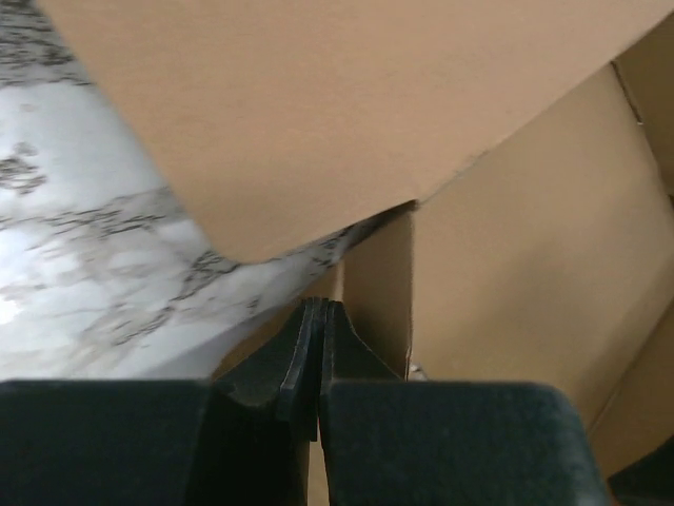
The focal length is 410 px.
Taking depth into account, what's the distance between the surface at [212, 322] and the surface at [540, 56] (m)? 0.156 m
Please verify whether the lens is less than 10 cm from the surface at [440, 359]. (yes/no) no
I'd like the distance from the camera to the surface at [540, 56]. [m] 0.153 m
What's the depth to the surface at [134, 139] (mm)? 141 mm
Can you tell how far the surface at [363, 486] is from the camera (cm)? 2.9 cm
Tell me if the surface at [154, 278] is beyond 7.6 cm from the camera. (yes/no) yes
